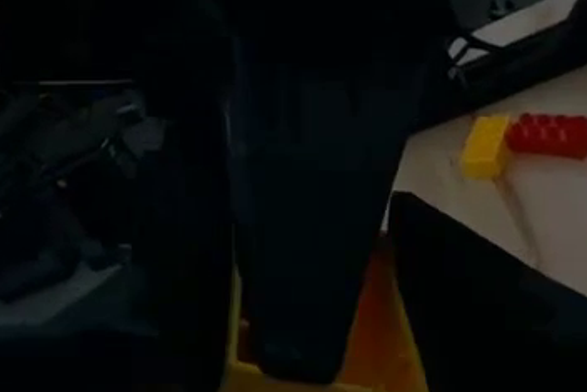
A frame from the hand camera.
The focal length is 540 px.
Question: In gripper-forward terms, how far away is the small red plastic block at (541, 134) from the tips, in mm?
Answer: Around 337 millimeters.

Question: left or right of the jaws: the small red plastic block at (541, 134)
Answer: Right.

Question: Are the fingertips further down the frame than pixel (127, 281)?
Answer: No.

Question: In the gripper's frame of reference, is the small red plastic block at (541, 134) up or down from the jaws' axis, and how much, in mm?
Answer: 108 millimeters down.

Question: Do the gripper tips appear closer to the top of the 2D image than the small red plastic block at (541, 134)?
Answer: No.

